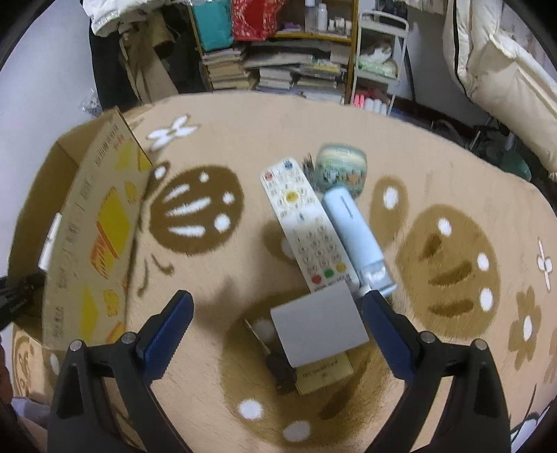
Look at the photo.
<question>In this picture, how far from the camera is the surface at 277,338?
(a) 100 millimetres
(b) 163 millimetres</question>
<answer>b</answer>
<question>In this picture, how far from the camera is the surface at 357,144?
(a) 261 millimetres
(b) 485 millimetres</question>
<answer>a</answer>
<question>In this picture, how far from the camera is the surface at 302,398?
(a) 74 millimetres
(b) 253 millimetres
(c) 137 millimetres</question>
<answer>c</answer>
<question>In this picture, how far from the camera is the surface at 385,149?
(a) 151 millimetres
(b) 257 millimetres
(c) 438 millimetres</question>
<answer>b</answer>
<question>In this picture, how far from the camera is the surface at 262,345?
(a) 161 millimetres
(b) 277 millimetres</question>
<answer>a</answer>
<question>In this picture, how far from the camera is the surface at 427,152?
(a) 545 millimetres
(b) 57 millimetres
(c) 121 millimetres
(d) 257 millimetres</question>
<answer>d</answer>
